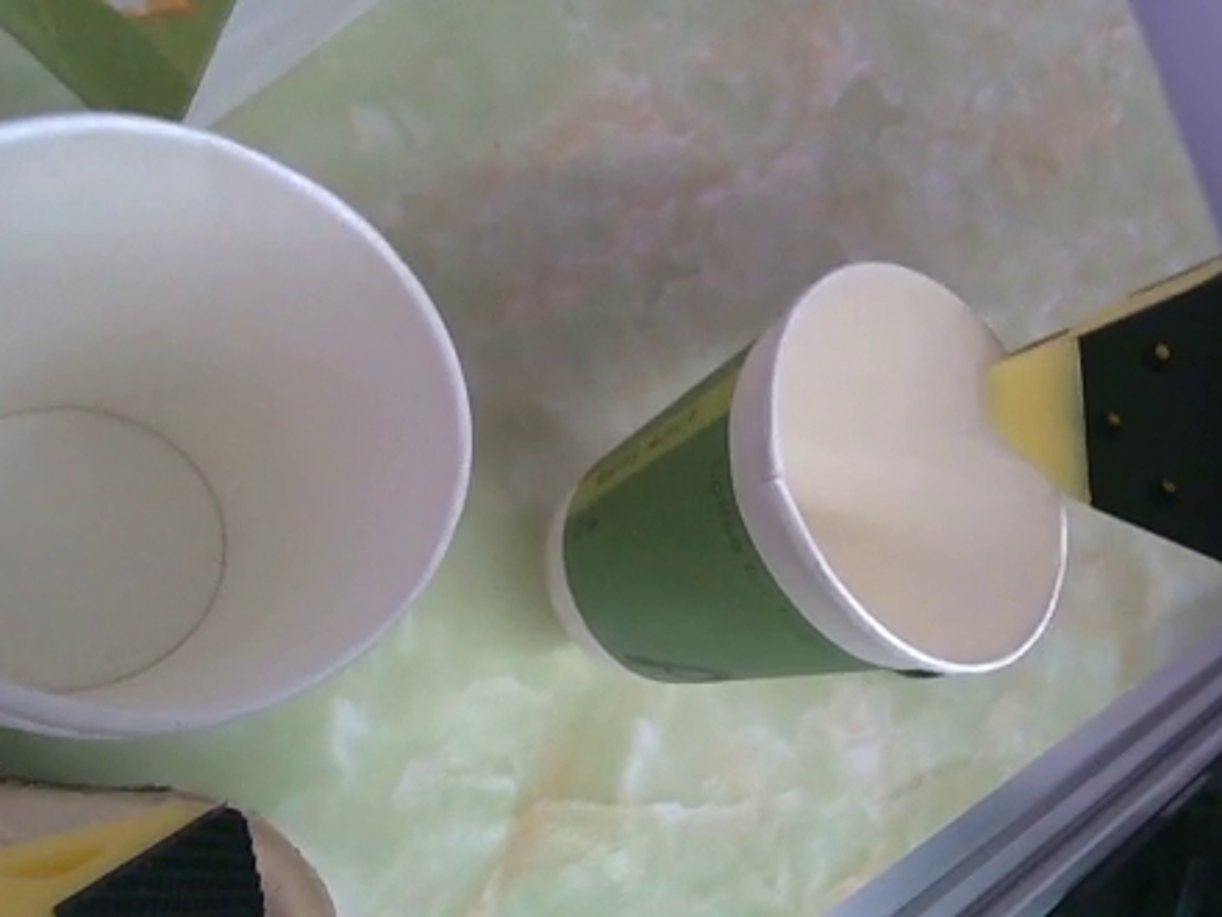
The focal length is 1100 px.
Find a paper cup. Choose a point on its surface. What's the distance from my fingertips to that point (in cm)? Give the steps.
Where the fingertips would meet: at (779, 801), depth: about 9.5 cm
Paper cup: at (176, 418), depth: about 23.8 cm
Forward = object depth - fingertip depth = 23.8 - 9.5 = 14.3 cm
Right of the fingertips: about -13.0 cm
Down from the fingertips: about -3.9 cm
Total distance = sqrt(forward^2 + right^2 + down^2) = sqrt(14.3^2 + (-13.0)^2 + (-3.9)^2) = 19.7 cm
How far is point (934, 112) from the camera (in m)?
0.51
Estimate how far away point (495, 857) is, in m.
0.29
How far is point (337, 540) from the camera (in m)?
0.20
